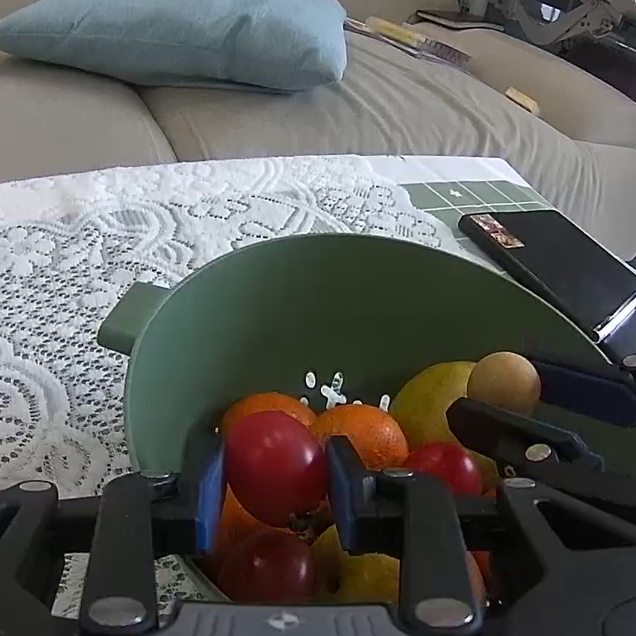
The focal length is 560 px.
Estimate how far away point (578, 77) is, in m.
0.97
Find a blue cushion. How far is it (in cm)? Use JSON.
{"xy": [165, 27], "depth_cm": 57.1}
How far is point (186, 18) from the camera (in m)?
0.57
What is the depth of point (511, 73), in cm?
99.8
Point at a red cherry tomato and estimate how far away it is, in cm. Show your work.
Location: (277, 471)
Edge pixels: (247, 417), (302, 513)
Apparent size = sqrt((302 - 247)^2 + (513 - 417)^2) = 111 px
True size ≈ 3.0 cm
Distance from the camera = focal length * true size / apparent size = 560 * 3.0 / 111 = 15.1 cm
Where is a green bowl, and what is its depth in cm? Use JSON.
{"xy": [285, 313], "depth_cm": 25.1}
